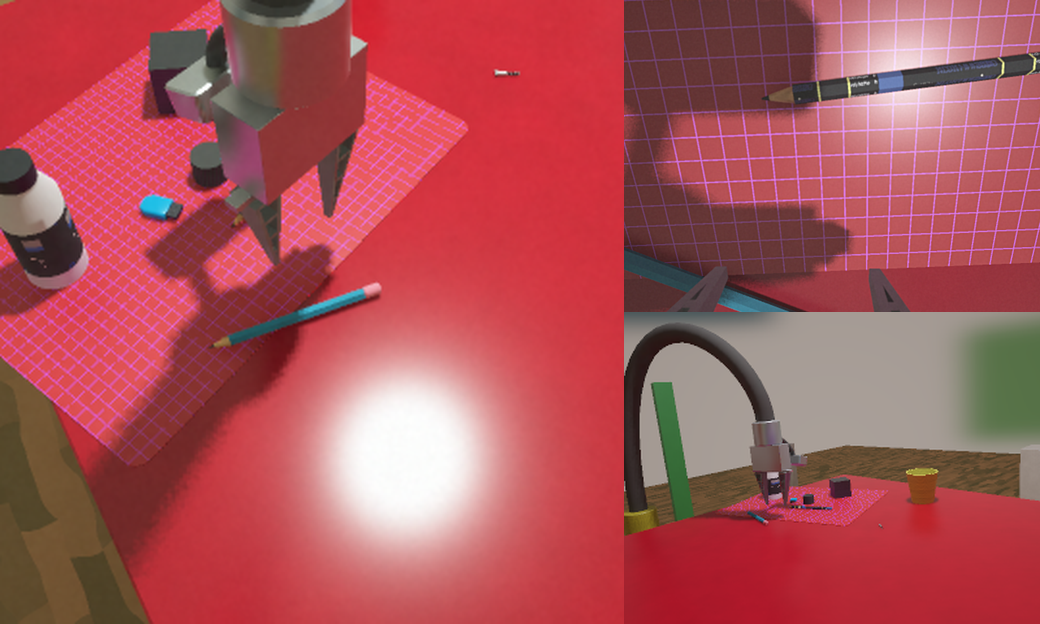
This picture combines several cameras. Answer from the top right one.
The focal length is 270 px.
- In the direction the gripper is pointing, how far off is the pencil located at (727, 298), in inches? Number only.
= 0.8
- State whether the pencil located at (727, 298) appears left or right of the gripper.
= left
